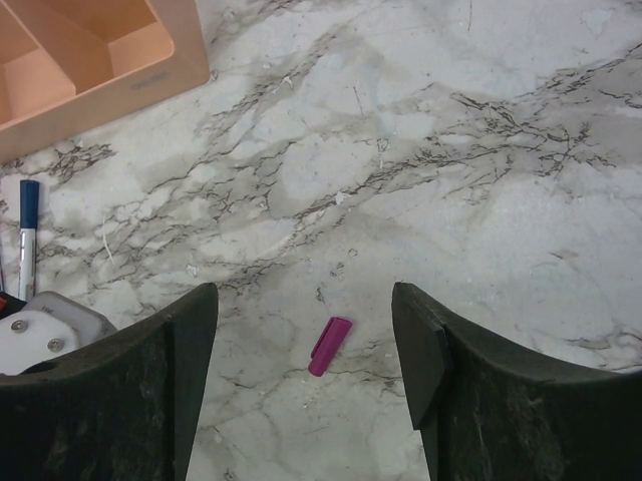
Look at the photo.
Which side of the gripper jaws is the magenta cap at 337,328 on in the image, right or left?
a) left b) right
b
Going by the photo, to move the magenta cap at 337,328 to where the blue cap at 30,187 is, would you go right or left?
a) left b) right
a
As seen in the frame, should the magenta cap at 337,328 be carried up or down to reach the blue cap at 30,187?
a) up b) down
a
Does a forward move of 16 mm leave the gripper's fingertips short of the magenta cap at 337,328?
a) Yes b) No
a
